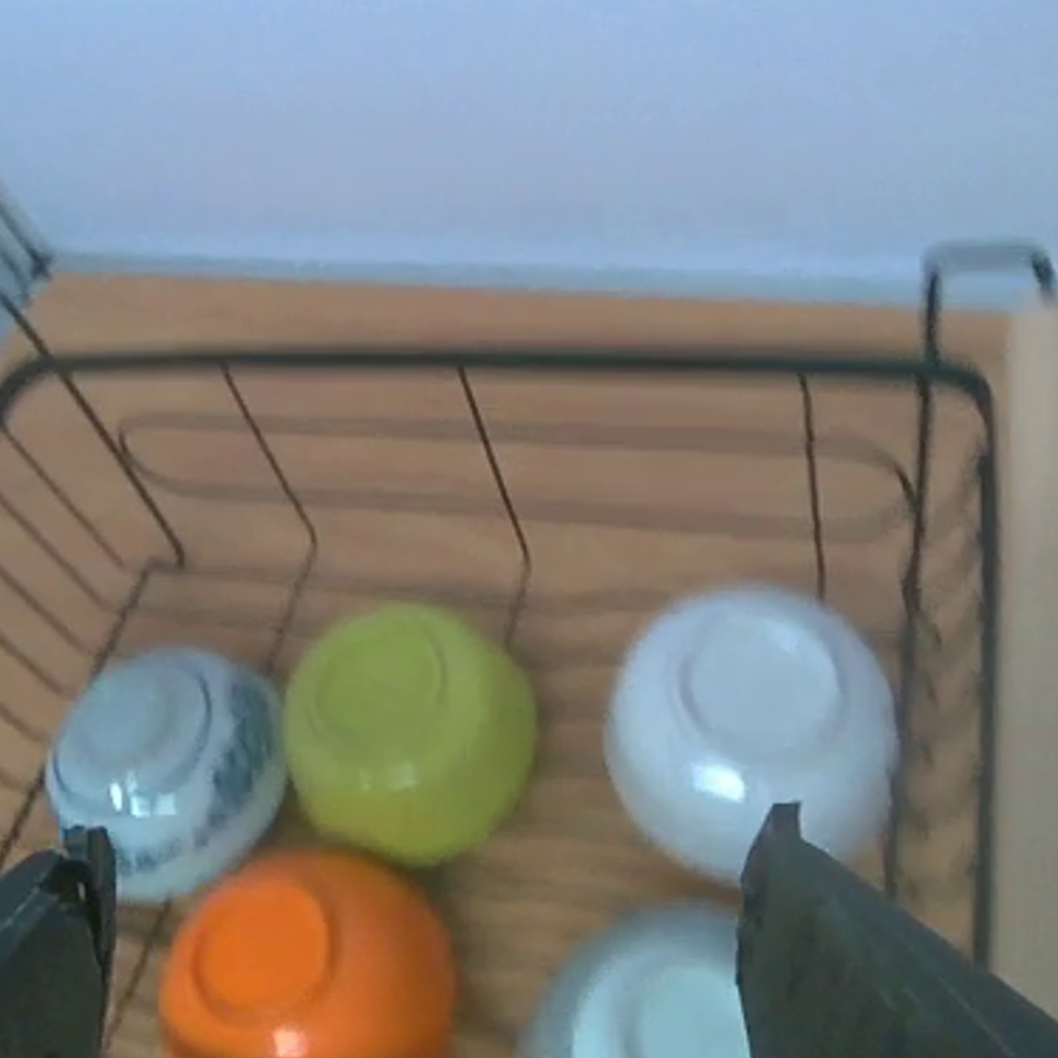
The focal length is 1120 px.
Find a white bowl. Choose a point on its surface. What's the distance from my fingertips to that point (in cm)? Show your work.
Where the fingertips would meet: at (421, 906), depth: about 9.5 cm
White bowl: at (751, 702), depth: about 38.9 cm
Forward = object depth - fingertip depth = 38.9 - 9.5 = 29.4 cm
Right of the fingertips: about 11.8 cm
Down from the fingertips: about 3.3 cm
Total distance = sqrt(forward^2 + right^2 + down^2) = sqrt(29.4^2 + 11.8^2 + 3.3^2) = 31.9 cm
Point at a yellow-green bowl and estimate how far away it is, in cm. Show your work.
Position in the image: (405, 705)
Opposite edges: (290, 690), (528, 773)
Apparent size = sqrt((528 - 290)^2 + (773 - 690)^2) = 252 px
Actual size: about 10.5 cm
Distance from the camera = focal length * actual size / apparent size = 1120 * 10.5 / 252 = 46.7 cm
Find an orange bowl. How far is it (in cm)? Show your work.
Position in the image: (304, 1002)
Opposite edges: (163, 998), (451, 1016)
Apparent size = sqrt((451 - 163)^2 + (1016 - 998)^2) = 289 px
Actual size: about 10.4 cm
Distance from the camera = focal length * actual size / apparent size = 1120 * 10.4 / 289 = 40.3 cm
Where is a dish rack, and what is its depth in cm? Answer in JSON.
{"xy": [128, 499], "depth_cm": 68.6}
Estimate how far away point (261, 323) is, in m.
0.758
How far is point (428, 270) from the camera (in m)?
0.743
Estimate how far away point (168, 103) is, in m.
0.726
